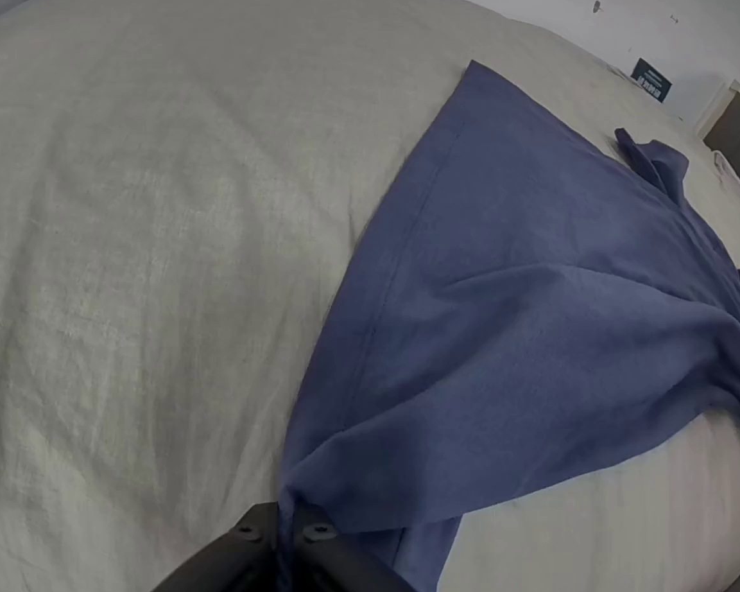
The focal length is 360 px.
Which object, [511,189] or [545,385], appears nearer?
[545,385]

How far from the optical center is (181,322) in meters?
0.127

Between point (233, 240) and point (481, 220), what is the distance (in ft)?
0.436

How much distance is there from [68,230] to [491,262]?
212 mm

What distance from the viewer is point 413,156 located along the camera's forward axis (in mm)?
219

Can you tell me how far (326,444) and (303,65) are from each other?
0.280 m

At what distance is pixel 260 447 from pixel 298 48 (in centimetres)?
31.9

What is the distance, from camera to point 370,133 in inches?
8.74

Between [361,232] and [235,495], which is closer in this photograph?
[235,495]

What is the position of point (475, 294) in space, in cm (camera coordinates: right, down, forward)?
(5.0, -0.2, 16.8)

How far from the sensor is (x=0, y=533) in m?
0.063

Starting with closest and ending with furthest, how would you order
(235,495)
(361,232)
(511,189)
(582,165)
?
1. (235,495)
2. (361,232)
3. (511,189)
4. (582,165)

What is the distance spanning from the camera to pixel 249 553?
0.217ft

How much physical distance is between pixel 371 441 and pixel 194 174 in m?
0.154

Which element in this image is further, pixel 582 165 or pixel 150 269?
pixel 582 165

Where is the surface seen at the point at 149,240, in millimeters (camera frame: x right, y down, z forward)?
(-97, -28, 141)

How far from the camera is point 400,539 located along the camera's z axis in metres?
0.112

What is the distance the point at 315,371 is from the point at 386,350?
29mm

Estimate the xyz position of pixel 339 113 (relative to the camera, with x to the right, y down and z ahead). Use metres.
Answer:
(-0.015, -0.122, 0.227)

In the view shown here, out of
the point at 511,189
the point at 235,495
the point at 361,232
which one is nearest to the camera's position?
the point at 235,495

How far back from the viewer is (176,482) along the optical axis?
98 mm

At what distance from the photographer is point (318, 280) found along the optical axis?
0.501 feet

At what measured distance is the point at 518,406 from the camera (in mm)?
141
